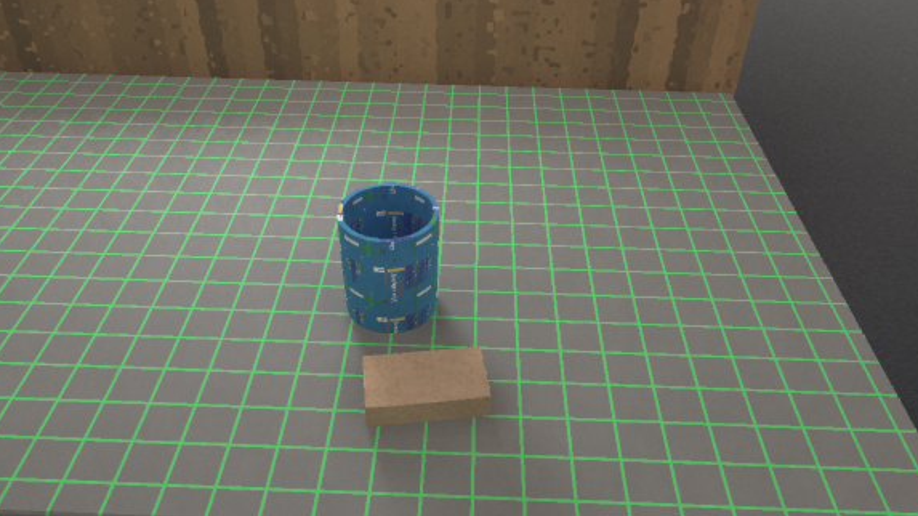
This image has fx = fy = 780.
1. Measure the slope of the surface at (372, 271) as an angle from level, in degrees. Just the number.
89
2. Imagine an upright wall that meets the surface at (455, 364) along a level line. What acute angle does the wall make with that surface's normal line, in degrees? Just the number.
0
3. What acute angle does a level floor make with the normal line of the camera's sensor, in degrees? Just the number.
39
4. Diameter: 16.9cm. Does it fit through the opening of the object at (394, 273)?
No
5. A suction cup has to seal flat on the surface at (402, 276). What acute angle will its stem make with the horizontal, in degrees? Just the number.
1
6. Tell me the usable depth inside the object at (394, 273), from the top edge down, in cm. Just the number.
10.8
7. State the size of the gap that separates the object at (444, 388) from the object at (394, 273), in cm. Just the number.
5.0
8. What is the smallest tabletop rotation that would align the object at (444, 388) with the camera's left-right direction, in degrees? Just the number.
8
